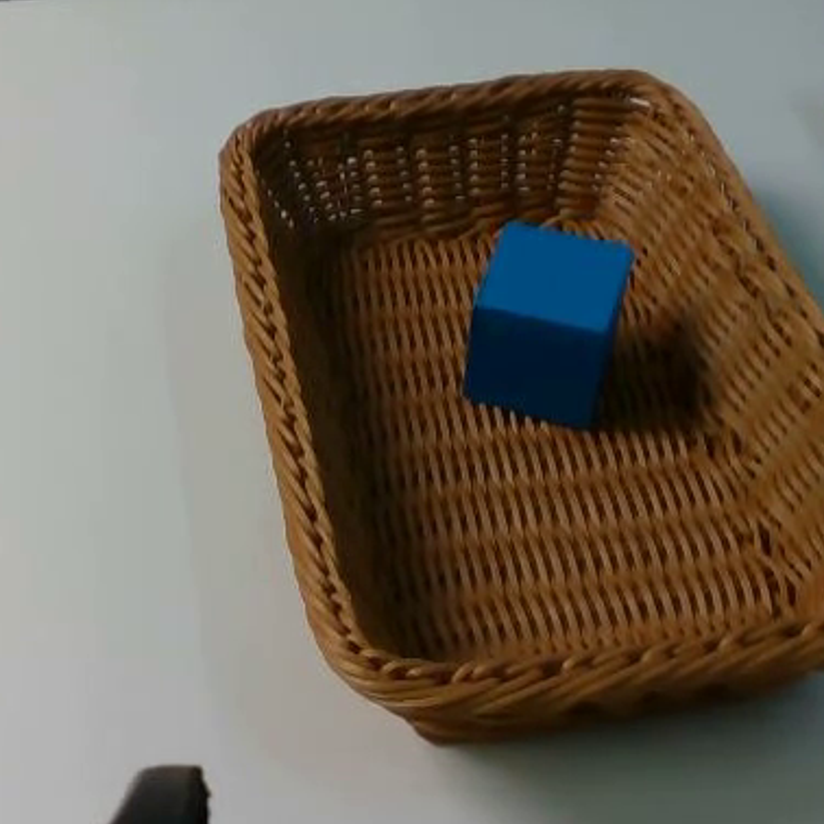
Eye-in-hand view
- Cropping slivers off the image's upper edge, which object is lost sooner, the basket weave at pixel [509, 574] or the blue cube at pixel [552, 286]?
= the blue cube
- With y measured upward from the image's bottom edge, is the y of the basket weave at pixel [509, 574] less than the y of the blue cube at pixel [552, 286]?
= yes
